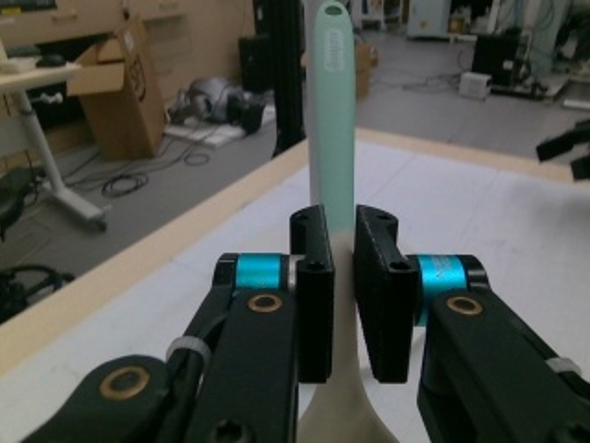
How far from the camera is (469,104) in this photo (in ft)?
9.511

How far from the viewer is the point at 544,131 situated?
241.3 centimetres

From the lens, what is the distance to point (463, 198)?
52.2 cm

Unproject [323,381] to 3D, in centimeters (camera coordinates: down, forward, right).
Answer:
(3.2, 7.9, 0.6)

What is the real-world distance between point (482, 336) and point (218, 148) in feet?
7.718

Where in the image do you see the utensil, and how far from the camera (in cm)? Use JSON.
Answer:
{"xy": [334, 111], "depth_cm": 11.3}

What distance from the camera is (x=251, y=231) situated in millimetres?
477

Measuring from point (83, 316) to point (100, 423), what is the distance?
374mm

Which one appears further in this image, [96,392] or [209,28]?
[209,28]

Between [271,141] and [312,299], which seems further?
[271,141]

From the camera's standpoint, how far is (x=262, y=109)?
243.8 centimetres

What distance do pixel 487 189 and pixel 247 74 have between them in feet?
9.628

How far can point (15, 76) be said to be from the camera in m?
1.270

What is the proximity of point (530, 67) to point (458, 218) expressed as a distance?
125.54 inches

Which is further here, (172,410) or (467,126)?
(467,126)

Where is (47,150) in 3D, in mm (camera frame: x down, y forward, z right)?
(-302, 1707, -1055)

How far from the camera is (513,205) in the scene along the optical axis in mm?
502

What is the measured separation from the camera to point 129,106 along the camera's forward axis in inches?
81.75
